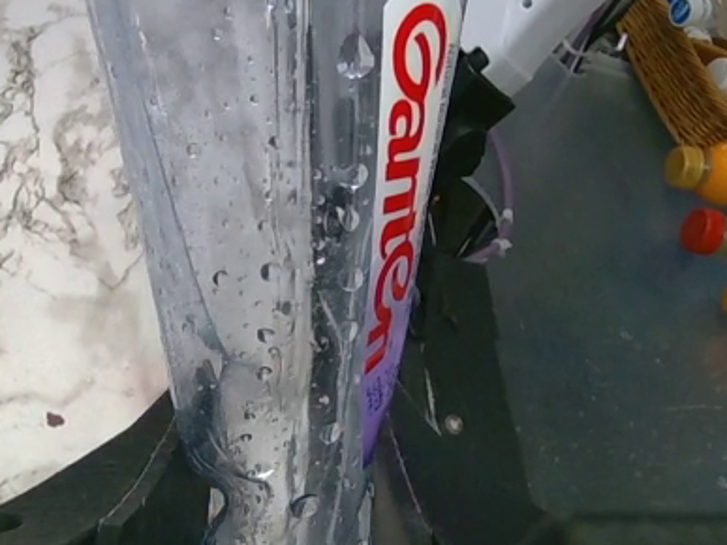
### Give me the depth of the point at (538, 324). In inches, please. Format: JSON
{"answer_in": 21.8}

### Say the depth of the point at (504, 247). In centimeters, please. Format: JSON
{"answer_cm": 58.2}

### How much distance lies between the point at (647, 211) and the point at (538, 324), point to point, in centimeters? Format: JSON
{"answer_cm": 22.2}

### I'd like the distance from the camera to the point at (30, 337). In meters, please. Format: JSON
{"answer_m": 0.391}

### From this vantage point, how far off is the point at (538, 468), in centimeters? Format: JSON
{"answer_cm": 47.7}

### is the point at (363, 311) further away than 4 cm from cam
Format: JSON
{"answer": true}

